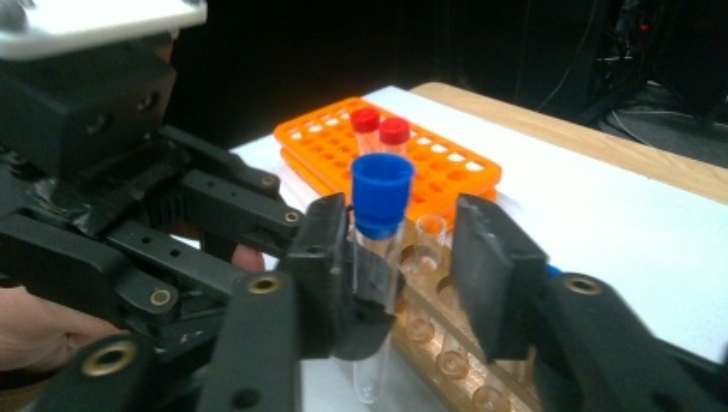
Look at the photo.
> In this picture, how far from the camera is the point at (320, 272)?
0.073 metres
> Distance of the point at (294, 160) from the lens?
0.426 metres
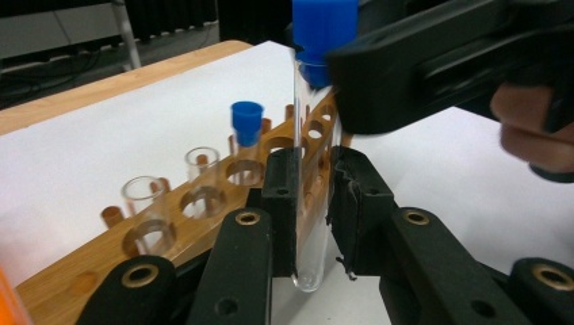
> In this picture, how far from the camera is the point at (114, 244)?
0.125 metres
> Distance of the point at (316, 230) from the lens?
0.091 metres
